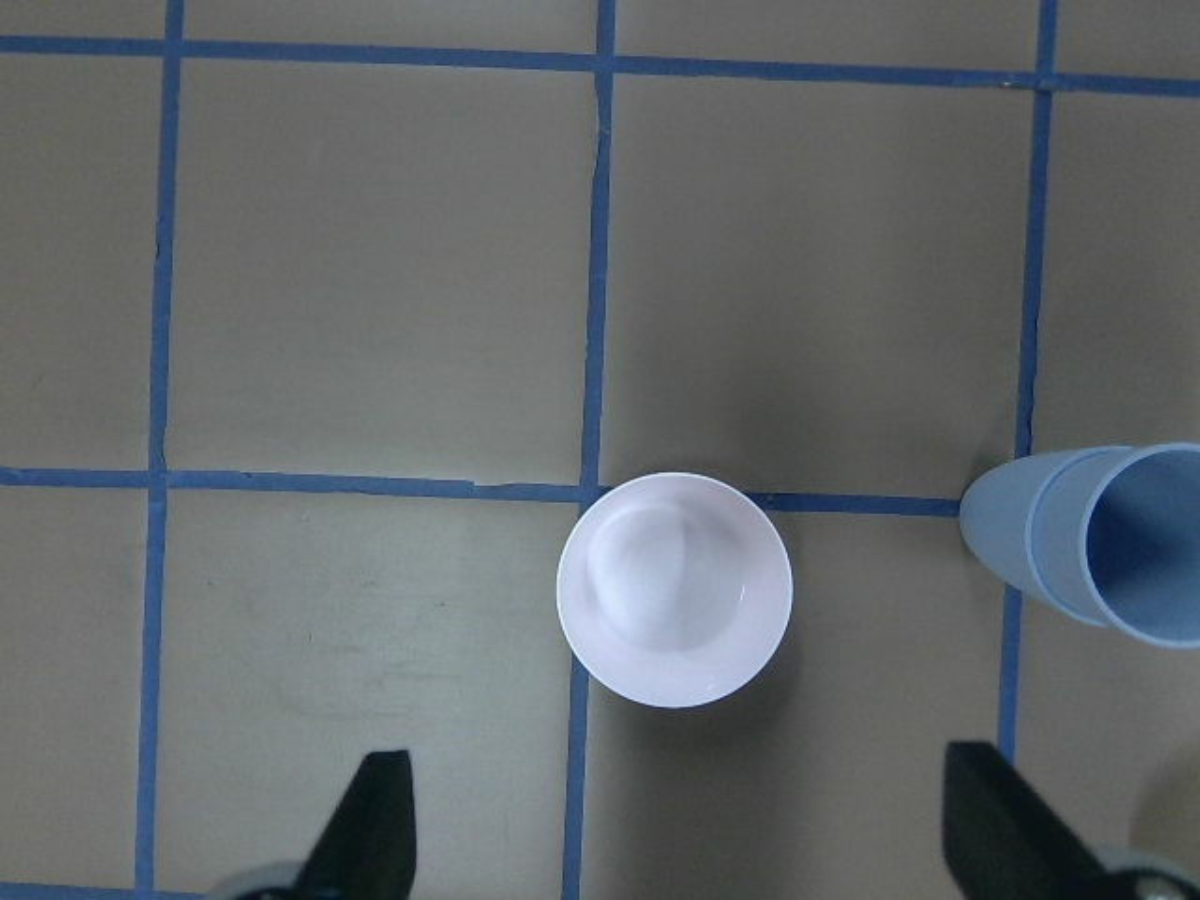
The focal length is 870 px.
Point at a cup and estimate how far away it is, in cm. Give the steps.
Position in the image: (1077, 561)
Endpoints: (1079, 450), (1079, 619)
Apparent span = 619 - 450 = 169 px
Actual span: about 7.3 cm
Depth = focal length * actual span / apparent span = 870 * 7.3 / 169 = 37.6 cm
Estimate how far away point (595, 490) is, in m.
0.486
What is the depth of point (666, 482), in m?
0.453
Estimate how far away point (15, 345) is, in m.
0.484
